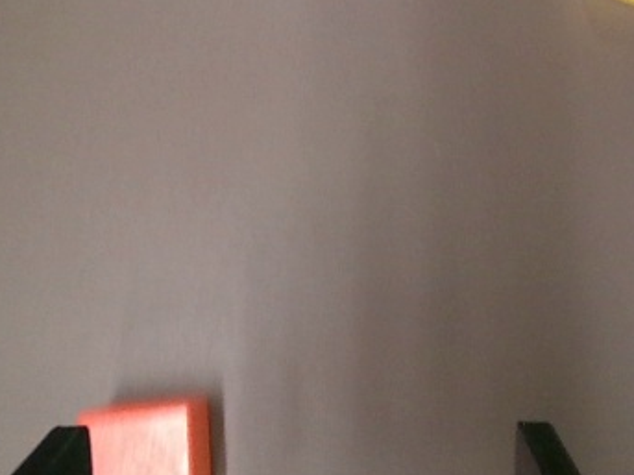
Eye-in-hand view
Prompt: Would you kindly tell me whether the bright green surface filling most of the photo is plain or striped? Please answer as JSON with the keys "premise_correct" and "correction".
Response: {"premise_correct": false, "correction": "The surface filling most of the photo is greyish, not bright green, and it looks plain with soft shadows."}

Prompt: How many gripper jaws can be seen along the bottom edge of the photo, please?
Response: Two gripper jaws.

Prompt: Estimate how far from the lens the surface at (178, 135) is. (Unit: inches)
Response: 15.2 inches

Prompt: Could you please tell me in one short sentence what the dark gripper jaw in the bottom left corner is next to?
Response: The dark gripper jaw is next to a reddish-orange block.

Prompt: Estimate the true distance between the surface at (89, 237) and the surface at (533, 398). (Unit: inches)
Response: 9.5 inches

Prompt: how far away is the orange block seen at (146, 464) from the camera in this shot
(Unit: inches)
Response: 12.6 inches

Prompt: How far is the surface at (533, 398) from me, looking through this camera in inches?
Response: 14.4 inches

